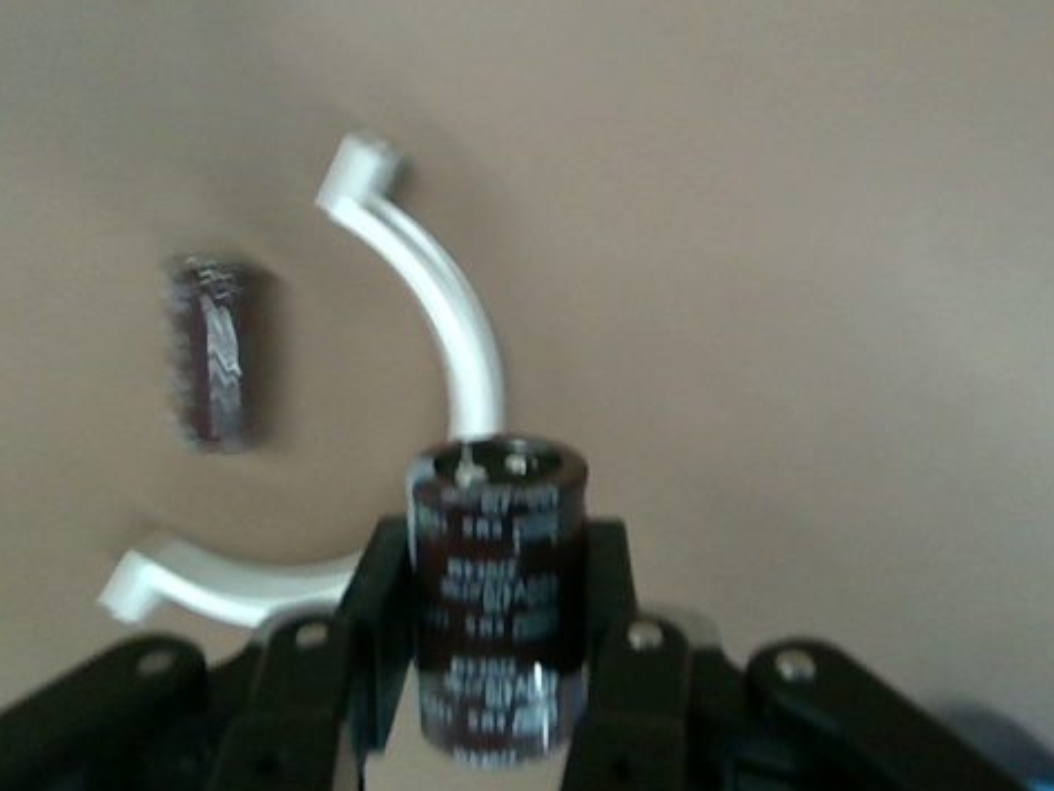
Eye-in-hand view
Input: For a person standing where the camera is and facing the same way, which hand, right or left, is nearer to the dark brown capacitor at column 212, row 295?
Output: Left.
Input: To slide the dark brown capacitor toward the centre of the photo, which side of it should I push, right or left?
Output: Left.
